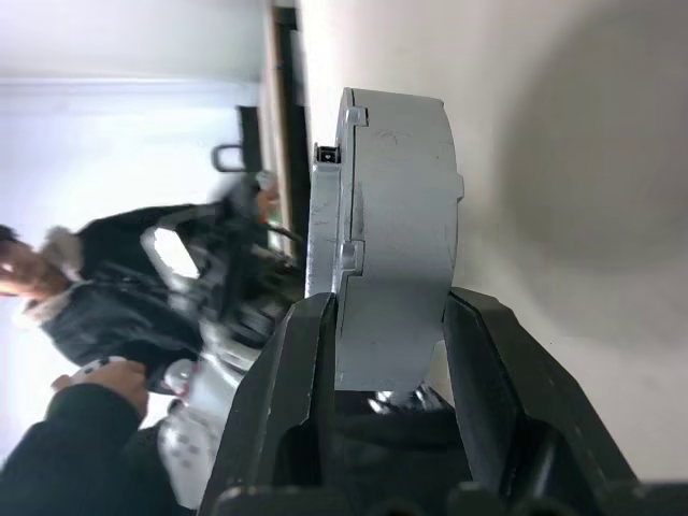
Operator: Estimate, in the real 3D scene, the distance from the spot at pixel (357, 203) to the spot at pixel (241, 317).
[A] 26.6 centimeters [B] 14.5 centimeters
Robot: B
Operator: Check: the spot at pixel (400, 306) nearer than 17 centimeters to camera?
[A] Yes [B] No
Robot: A
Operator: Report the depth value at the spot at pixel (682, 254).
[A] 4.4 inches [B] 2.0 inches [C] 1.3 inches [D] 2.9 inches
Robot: A
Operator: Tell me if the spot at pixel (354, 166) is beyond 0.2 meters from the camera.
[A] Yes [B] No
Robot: B
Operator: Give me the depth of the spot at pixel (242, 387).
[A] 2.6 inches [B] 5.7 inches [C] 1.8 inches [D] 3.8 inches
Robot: A
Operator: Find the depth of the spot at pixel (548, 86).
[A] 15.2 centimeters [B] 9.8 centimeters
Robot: A
